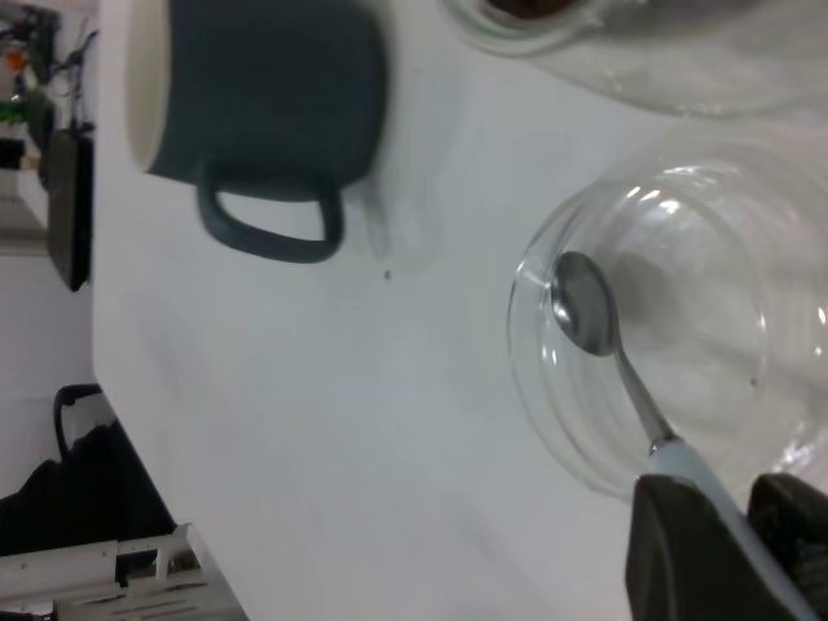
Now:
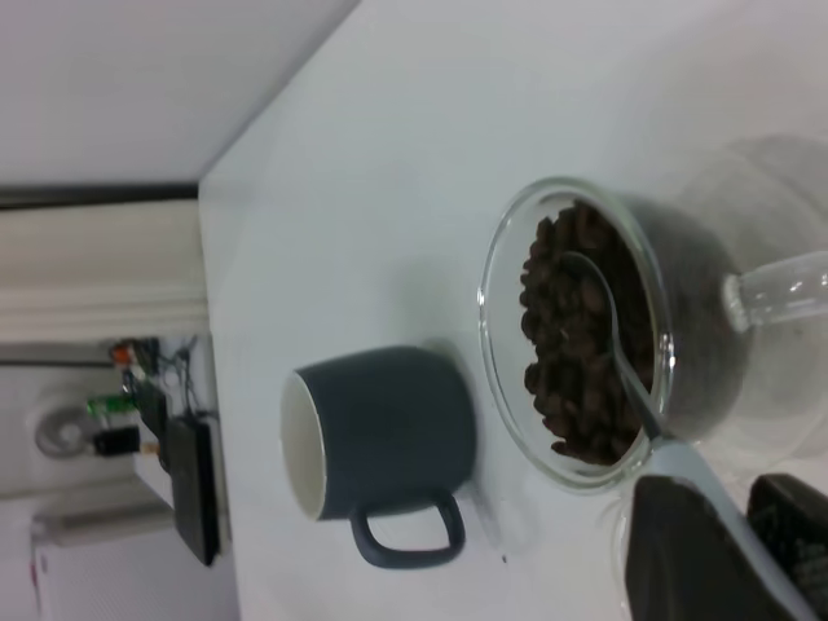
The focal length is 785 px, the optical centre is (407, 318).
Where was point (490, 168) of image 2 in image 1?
out of view
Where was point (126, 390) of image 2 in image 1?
[16, 99]
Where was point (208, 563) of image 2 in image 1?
[75, 289]
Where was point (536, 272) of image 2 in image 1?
out of view
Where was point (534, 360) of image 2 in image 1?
out of view
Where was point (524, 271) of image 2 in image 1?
out of view
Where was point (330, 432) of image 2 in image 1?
[184, 45]
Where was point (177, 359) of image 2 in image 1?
[70, 63]
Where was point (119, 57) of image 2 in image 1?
out of view
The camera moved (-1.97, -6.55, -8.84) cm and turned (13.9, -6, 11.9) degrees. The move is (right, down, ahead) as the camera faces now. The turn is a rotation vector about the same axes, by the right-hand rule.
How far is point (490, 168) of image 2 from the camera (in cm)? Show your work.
Match in image 1: out of view, so can't triangulate
Depth ≈ 37.9 cm
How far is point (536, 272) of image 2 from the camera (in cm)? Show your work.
Match in image 1: out of view, so can't triangulate
Depth ≈ 24.3 cm
